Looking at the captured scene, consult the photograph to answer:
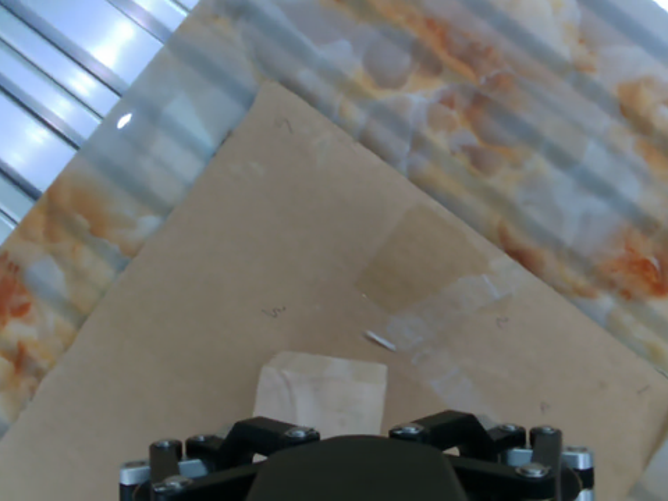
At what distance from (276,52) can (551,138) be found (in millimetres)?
164

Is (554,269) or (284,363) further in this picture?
(554,269)

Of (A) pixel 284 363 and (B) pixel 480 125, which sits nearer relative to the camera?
(A) pixel 284 363

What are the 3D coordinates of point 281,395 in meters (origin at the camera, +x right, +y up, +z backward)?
(-0.024, -0.068, -0.292)

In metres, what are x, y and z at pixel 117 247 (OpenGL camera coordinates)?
(-0.125, 0.002, -0.370)

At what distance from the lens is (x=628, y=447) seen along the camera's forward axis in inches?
13.33

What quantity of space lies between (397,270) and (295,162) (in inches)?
3.31

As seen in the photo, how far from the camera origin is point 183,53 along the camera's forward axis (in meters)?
0.370

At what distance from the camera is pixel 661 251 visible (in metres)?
0.345

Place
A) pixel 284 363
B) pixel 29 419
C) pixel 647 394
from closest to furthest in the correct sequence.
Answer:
pixel 284 363 → pixel 647 394 → pixel 29 419

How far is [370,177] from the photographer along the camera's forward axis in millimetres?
354

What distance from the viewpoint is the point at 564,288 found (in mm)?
348

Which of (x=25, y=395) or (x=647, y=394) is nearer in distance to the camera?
(x=647, y=394)

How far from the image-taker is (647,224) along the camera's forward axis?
346 millimetres

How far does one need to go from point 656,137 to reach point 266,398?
0.255m

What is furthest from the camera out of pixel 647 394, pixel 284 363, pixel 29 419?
pixel 29 419

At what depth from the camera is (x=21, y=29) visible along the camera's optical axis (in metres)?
0.381

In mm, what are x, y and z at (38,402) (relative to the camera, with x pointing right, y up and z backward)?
(-170, -88, -368)

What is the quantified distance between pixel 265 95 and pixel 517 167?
149 millimetres

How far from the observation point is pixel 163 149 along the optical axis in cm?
36.9

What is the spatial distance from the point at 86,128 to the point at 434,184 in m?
0.205

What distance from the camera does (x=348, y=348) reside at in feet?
1.150

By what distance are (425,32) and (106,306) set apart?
9.45 inches
